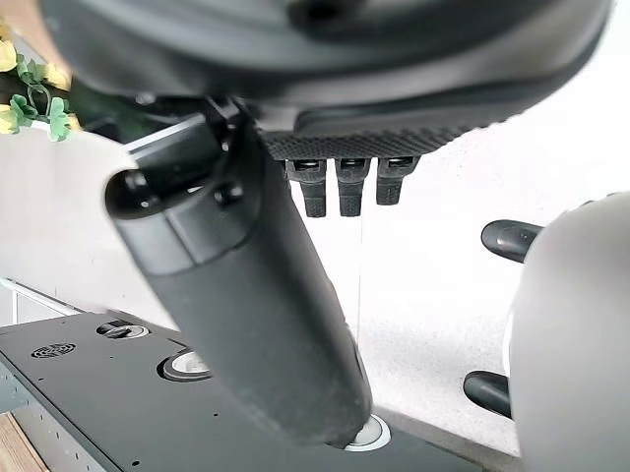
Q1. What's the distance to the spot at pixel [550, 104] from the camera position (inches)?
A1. 18.3in

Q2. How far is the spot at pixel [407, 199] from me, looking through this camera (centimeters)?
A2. 58.1cm

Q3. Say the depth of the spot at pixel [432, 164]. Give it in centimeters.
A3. 55.4cm

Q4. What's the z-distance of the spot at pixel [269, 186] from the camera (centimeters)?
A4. 6.1cm

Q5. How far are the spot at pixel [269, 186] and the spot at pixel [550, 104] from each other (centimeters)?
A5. 59.4cm

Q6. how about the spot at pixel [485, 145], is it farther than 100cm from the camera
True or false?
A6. false

